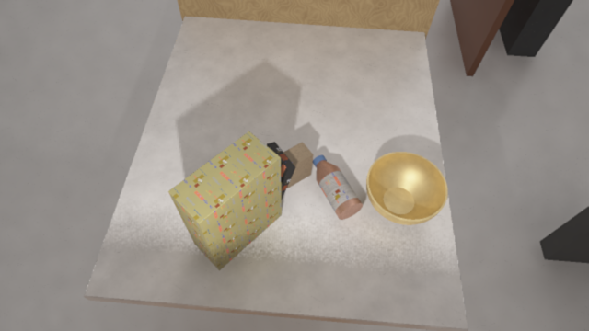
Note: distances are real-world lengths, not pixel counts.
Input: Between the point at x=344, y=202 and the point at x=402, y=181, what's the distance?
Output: ~7 inches
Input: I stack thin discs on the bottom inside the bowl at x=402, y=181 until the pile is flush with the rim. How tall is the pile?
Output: ~3 inches
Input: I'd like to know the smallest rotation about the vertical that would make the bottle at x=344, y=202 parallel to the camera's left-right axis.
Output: ~64 degrees
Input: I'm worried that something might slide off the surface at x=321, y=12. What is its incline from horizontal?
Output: ~90 degrees
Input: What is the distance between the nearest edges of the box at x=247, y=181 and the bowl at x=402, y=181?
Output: ~7 inches
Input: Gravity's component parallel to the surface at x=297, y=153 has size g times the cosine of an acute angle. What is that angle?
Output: ~90 degrees
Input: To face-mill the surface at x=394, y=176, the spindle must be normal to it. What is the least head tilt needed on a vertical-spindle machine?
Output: ~41 degrees
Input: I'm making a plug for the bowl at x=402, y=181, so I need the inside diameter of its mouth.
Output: ~6 inches
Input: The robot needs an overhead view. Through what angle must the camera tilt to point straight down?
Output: ~33 degrees
